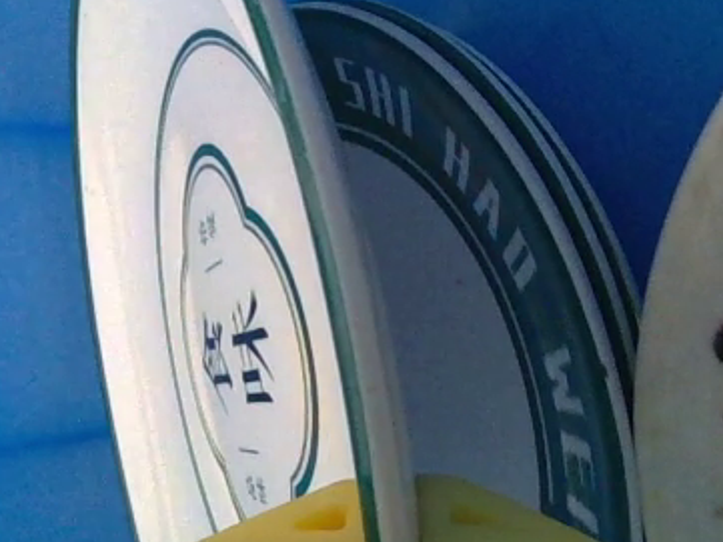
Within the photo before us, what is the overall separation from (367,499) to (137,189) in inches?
5.20

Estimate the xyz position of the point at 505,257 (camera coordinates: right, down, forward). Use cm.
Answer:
(2.3, -0.2, 12.6)

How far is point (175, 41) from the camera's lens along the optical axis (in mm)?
145

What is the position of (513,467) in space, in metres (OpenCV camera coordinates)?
(0.025, 0.033, 0.132)

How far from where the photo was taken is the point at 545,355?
0.395 feet

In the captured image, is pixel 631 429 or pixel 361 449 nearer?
pixel 361 449

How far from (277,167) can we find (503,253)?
38 millimetres

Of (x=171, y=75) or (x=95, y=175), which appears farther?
(x=95, y=175)

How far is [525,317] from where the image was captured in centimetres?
12.4

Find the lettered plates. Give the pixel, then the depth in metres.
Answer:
(491, 359), 0.133 metres

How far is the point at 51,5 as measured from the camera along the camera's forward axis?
0.722 feet

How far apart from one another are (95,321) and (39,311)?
0.03 m

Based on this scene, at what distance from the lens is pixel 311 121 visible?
7.3 cm

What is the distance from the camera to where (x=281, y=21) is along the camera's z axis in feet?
0.26

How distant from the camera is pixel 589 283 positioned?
113 mm

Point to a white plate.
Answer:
[201, 339]

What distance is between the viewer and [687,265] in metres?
0.10

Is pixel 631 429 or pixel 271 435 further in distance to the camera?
pixel 271 435

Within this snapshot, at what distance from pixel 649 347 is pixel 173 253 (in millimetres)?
108
